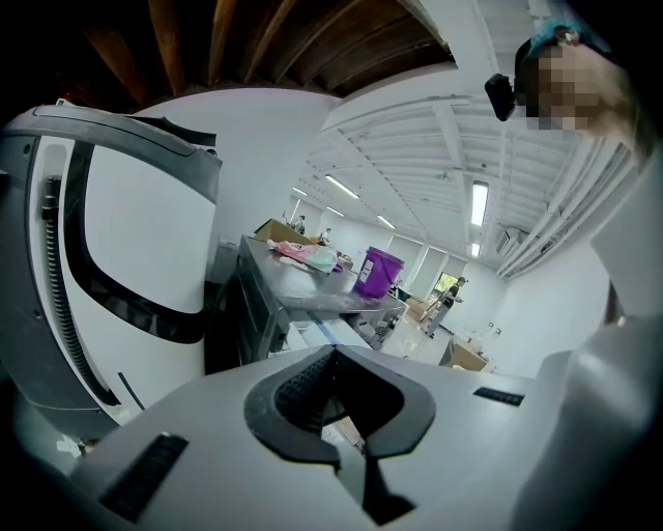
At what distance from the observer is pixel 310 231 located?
475.0cm

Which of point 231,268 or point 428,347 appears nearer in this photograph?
point 231,268

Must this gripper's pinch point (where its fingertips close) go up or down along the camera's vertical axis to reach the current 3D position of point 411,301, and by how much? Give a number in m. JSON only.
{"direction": "down", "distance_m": 0.898}

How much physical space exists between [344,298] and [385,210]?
4.525 meters

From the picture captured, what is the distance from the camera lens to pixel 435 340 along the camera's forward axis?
10.379ft

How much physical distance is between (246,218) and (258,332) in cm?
139.8

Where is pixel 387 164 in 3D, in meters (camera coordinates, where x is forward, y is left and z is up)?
(2.340, -0.978, 1.812)

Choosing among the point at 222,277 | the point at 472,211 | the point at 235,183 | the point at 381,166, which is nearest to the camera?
the point at 222,277

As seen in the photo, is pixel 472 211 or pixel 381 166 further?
pixel 381 166

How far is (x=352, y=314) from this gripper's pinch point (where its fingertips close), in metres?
0.270

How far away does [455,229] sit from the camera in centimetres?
317.2

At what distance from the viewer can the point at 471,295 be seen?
362.4 cm

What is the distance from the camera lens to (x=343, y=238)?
4.773 m

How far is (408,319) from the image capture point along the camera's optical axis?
394.8cm

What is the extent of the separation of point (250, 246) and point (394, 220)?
4.705 meters

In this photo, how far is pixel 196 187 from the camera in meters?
0.216

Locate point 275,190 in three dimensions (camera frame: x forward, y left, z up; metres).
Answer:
(1.433, 0.568, 0.791)

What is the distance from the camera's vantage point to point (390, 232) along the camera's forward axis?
4.491 metres

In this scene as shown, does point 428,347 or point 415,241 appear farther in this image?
point 415,241

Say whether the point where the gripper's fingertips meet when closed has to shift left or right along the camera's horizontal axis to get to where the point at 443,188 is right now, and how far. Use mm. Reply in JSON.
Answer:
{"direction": "right", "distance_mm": 1860}

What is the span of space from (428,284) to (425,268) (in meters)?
0.519

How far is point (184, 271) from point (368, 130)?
8.414ft

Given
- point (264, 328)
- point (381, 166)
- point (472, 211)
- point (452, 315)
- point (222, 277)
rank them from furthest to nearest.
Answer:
point (452, 315)
point (381, 166)
point (472, 211)
point (222, 277)
point (264, 328)

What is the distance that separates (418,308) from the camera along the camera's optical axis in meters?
4.117

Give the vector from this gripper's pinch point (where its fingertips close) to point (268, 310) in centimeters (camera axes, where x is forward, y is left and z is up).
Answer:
(16.3, 12.4, -2.4)

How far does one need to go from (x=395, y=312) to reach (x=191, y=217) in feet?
2.106

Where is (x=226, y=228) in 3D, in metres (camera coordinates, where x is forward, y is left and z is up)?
(1.264, 0.967, 0.370)
